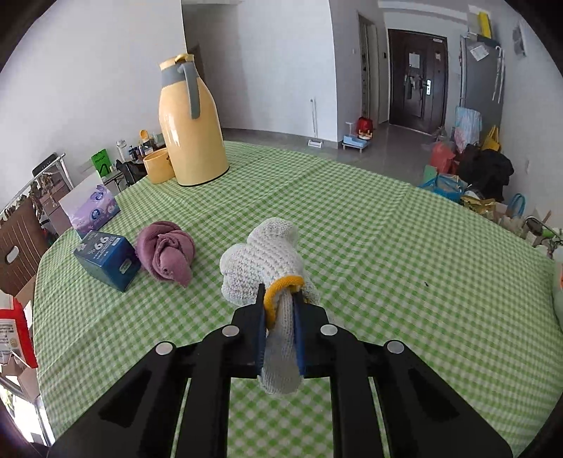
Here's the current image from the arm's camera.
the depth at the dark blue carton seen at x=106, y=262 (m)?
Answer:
around 0.225 m
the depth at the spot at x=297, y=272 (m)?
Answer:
around 0.113 m
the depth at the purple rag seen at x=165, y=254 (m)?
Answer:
around 0.225 m
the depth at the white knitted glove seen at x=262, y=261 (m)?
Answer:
around 0.125 m
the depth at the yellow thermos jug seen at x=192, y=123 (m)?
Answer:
around 0.390 m
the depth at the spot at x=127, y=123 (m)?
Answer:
around 1.721 m
